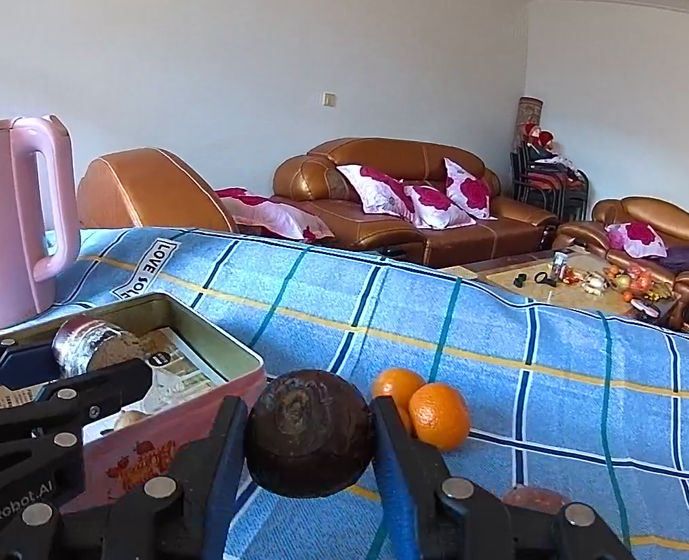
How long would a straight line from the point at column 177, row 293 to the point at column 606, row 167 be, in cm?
422.1 cm
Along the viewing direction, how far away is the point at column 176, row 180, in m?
1.159 m
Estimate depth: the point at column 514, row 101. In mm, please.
3866 mm
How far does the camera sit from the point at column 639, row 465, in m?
0.239 m
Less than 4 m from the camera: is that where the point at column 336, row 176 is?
yes
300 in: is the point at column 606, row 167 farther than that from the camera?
no
